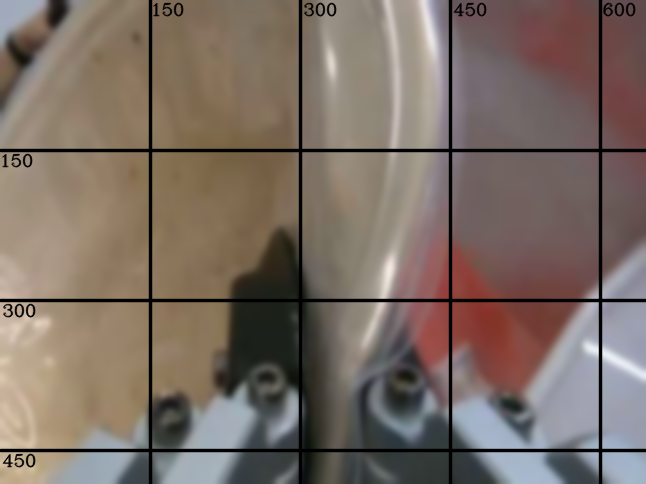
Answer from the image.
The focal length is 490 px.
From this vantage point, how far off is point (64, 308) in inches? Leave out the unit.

7.8

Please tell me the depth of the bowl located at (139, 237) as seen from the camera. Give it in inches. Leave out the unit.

8.0

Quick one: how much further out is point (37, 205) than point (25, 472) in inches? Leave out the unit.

1.1

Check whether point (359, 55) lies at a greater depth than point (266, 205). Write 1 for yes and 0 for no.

0

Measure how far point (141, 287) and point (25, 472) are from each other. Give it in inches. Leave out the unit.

2.7

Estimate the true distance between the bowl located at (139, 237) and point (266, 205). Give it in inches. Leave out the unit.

2.3

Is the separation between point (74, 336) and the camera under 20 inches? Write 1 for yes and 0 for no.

1

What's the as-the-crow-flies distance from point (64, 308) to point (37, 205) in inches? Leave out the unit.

1.4

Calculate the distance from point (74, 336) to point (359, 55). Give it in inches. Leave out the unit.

5.8

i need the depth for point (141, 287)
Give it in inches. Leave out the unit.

7.9

